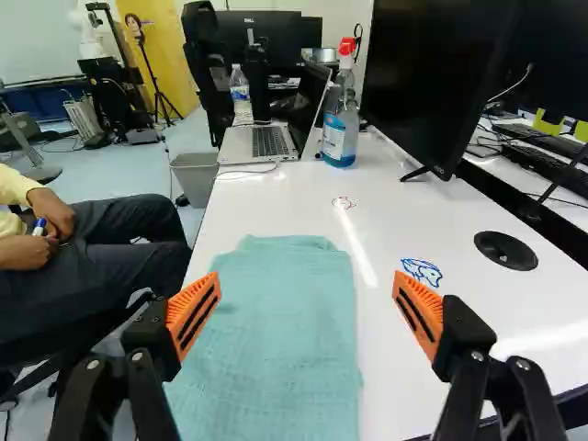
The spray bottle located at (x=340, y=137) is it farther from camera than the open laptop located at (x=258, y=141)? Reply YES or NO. NO
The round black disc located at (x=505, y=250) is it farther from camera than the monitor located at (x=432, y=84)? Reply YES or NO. NO
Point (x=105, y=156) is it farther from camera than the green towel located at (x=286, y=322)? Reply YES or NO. YES
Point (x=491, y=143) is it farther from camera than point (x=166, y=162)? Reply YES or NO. NO
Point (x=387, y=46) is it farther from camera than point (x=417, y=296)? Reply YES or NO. YES
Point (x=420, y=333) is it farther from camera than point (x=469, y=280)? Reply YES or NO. NO
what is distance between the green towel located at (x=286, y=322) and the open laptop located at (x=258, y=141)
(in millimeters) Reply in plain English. The real-world distance between the green towel located at (x=286, y=322) and the open laptop located at (x=258, y=141) is approximately 608 millimetres.
